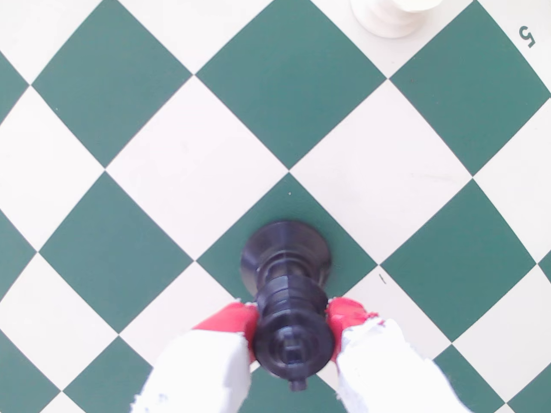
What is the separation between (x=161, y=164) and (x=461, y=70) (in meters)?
0.085

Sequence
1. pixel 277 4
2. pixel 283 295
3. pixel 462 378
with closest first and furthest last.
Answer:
pixel 283 295 → pixel 277 4 → pixel 462 378

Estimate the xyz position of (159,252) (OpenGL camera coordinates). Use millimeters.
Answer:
(-32, -13, -146)

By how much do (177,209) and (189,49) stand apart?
0.044 metres

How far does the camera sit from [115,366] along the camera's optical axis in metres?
0.155

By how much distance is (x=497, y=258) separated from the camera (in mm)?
142

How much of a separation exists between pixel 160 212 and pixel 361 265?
57 mm

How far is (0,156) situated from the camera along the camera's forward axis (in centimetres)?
14.2

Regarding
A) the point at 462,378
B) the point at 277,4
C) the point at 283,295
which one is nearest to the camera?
the point at 283,295

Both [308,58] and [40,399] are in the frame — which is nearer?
[308,58]

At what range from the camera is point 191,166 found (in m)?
0.140

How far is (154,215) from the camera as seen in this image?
14.4 cm

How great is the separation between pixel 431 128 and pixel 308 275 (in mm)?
52

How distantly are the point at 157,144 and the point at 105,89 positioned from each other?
0.022m

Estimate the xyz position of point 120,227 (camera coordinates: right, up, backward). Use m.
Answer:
(-0.044, -0.006, -0.145)

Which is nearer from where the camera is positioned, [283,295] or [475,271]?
[283,295]

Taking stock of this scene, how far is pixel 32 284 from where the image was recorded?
15.1 cm

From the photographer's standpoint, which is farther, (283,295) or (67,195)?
(67,195)

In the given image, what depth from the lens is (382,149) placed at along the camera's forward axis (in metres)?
0.137

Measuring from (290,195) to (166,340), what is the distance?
57mm

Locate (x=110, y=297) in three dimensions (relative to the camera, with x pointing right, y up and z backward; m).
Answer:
(-0.049, -0.027, -0.150)

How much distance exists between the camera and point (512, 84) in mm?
132

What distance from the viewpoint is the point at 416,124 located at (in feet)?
0.445
